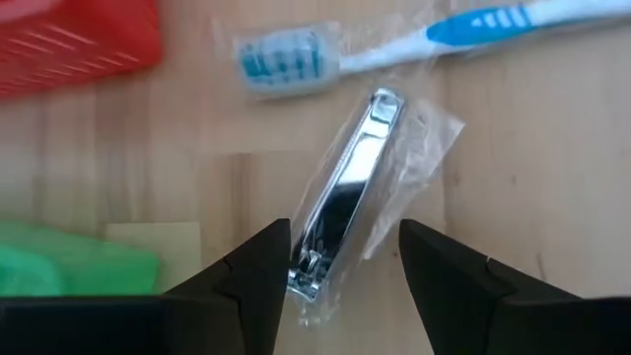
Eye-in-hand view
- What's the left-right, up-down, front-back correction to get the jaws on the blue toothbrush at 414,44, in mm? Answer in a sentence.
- Move the gripper 24 mm to the right, 62 mm up and 27 mm forward.
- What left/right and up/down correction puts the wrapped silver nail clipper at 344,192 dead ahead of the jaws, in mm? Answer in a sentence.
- Correction is 1 mm to the left and 13 mm up.
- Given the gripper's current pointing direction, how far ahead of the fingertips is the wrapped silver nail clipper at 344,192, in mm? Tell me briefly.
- Estimated 8 mm.
